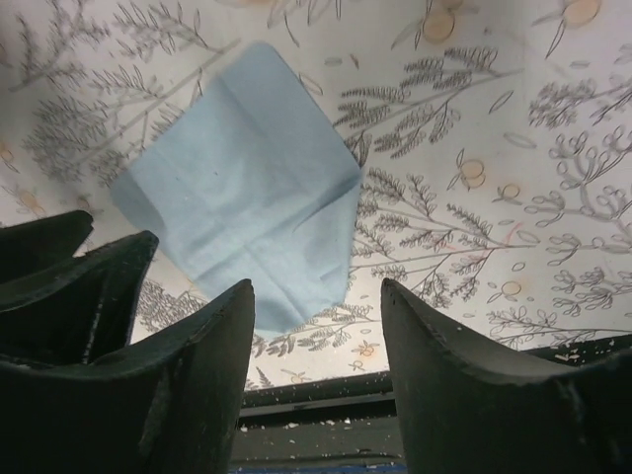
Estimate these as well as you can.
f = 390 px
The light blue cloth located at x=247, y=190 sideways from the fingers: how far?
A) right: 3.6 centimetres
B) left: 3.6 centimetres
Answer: B
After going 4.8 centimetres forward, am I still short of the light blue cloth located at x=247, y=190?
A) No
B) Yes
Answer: B
